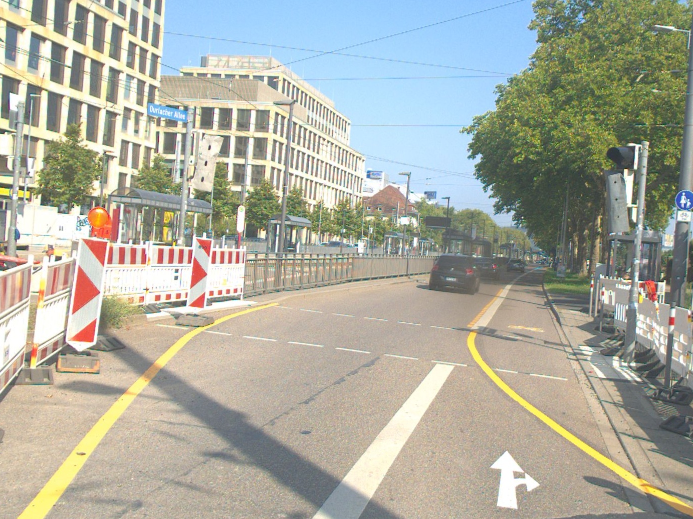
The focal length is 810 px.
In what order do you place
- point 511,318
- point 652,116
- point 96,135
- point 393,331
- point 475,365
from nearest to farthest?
point 475,365
point 393,331
point 511,318
point 652,116
point 96,135

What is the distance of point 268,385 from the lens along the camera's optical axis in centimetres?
759

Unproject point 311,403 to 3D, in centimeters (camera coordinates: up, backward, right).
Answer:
(-117, -695, -30)

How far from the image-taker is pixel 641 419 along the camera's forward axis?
24.3ft

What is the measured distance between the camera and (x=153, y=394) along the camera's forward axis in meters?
6.75

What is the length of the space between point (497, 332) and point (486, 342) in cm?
203

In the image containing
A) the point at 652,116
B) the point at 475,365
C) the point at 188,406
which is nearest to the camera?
the point at 188,406

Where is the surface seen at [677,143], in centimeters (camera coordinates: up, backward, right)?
(540, -3855, 1612)

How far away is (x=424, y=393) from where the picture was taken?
7.77m

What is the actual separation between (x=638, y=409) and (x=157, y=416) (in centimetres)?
463

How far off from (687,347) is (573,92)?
3205cm

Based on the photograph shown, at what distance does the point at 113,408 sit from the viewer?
611 cm

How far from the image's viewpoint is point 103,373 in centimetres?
782

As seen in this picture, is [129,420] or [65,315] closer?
[129,420]

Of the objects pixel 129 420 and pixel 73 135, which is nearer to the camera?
pixel 129 420

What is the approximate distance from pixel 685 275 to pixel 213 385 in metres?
20.2

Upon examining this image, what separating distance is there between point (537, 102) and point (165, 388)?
37.1m

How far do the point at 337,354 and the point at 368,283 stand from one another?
54.1 feet

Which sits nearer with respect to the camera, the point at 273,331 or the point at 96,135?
the point at 273,331

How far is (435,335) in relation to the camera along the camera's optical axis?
12.7 m

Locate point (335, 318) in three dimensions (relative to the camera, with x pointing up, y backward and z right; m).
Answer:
(-0.96, -13.86, -0.18)

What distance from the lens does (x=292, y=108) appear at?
20521 millimetres

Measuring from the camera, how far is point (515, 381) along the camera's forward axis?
29.4 feet
